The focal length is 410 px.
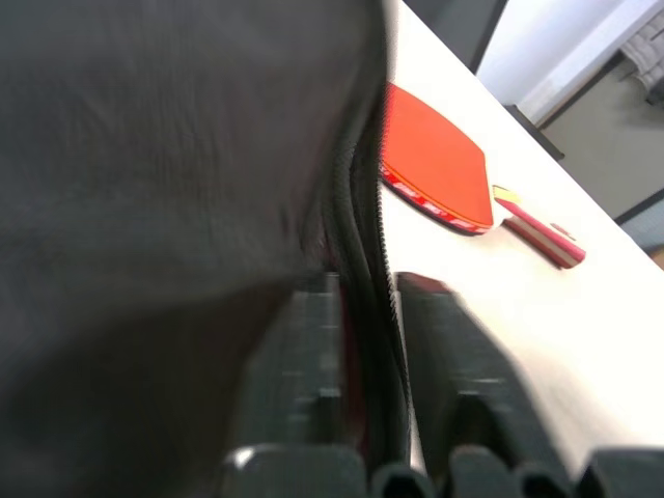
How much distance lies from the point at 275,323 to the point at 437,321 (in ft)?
0.092

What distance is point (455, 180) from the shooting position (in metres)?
0.329

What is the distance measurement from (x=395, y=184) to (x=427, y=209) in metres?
0.030

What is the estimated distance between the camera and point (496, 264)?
1.038 feet

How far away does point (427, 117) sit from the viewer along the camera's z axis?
38.4cm

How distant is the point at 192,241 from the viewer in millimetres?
108

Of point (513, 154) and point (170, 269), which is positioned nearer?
point (170, 269)

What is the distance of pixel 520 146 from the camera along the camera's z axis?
0.555 metres

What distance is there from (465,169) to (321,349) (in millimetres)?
321

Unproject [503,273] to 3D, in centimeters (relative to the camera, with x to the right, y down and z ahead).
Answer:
(13.3, 1.6, 31.3)

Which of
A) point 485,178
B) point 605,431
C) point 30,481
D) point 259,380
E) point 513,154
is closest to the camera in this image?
point 259,380

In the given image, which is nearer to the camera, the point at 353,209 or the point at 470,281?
the point at 353,209

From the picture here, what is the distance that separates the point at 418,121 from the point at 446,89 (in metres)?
0.201

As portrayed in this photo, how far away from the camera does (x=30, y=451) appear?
0.282 feet

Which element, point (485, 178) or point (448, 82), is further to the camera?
point (448, 82)

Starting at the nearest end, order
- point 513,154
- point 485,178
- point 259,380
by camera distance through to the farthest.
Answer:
1. point 259,380
2. point 485,178
3. point 513,154

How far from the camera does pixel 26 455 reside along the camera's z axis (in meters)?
0.085

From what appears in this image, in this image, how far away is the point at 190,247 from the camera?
0.350 feet

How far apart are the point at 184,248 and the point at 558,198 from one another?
1.719 ft

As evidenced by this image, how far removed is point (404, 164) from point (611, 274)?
30.6cm

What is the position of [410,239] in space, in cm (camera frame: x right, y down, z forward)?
(5.2, -0.9, 27.0)

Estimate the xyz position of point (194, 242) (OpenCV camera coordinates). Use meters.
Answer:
(-0.035, -0.003, 0.108)

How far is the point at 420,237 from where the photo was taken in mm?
278
